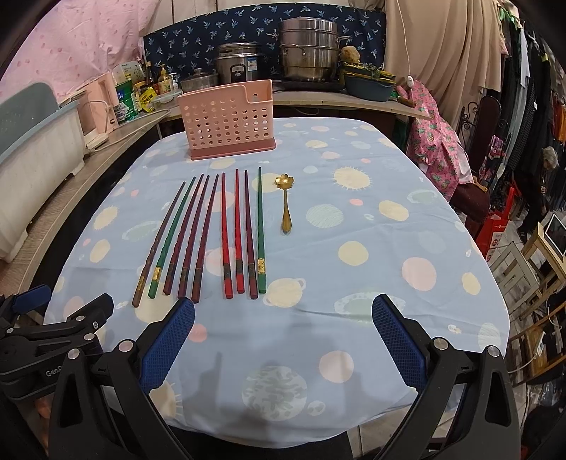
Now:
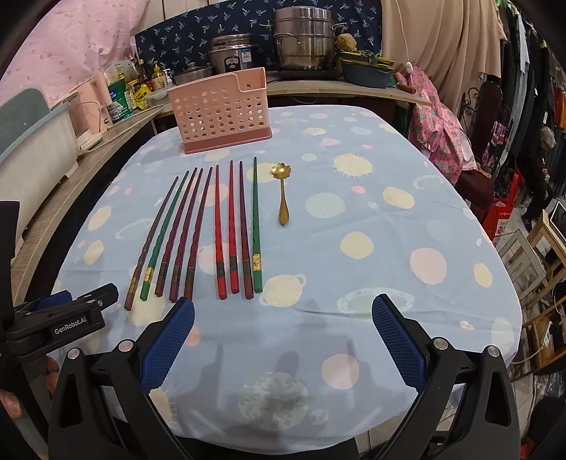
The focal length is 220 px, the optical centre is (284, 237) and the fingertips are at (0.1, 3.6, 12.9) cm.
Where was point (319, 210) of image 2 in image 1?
[319, 220]
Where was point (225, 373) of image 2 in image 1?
[226, 370]
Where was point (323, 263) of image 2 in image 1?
[322, 269]
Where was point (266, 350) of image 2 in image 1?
[267, 347]
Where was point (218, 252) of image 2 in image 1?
[225, 255]
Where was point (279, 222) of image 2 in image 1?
[282, 230]
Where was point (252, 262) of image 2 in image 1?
[257, 266]
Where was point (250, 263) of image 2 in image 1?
[255, 266]
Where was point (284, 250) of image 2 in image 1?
[286, 256]
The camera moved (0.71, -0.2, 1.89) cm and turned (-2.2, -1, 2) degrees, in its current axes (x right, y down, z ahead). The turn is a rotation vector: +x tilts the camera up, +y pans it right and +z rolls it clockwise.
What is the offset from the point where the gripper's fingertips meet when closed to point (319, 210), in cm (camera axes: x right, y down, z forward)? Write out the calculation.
Same point in image 1: (319, 220)
Lens distortion: small
Without the rotation = (319, 220) rotated by (2.2, 1, -2) degrees = (322, 210)
Disparity in x = 322 - 319 = 3 px, too small to triangulate
Depth by eye: about 26.0 cm
Right of the camera = (x - centre x) * depth / focal length = (319 - 284) * 26.0 / 220 = 4.1 cm
Down from the camera = (y - centre y) * depth / focal length = (210 - 237) * 26.0 / 220 = -3.2 cm
From the fingertips = (right, down, depth) - fingertips = (4.1, -3.2, 26.0) - (0.1, 3.6, 12.9) = (4.0, -6.8, 13.1) cm
Between the fingers? no
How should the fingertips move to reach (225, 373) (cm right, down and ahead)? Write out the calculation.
Same point in image 1: (226, 370)
Lens distortion: too large to triangulate
Depth by eye: about 14.7 cm
Right of the camera: about -4.7 cm
Down from the camera: about 10.8 cm
From the fingertips = (right, down, depth) - fingertips = (-4.7, 10.8, 14.7) - (0.1, 3.6, 12.9) = (-4.8, 7.2, 1.8) cm
Between the fingers? no
